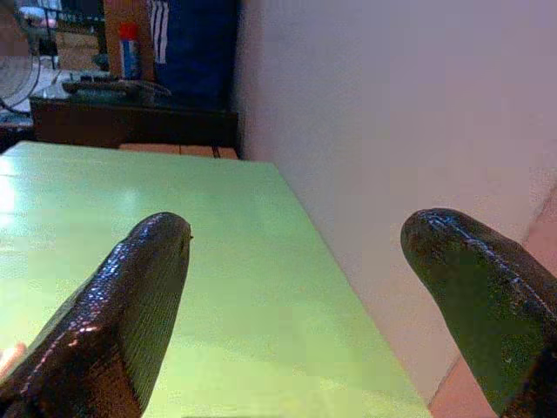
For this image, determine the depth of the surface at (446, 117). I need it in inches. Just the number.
10.8

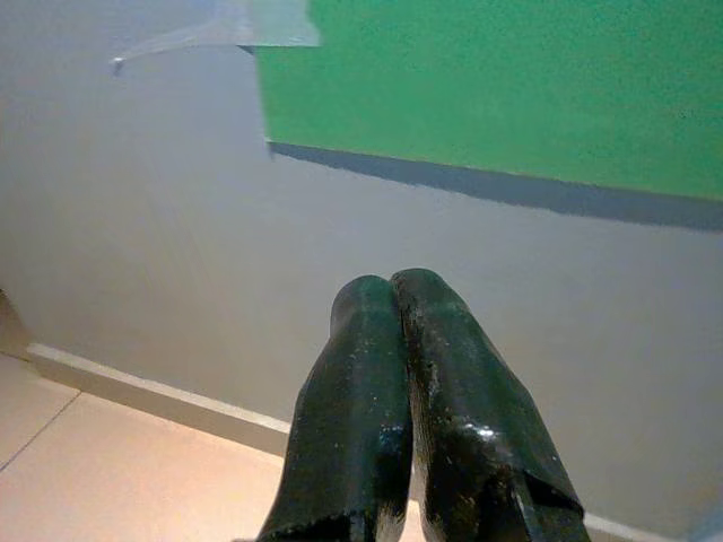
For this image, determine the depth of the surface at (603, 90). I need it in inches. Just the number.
14.1

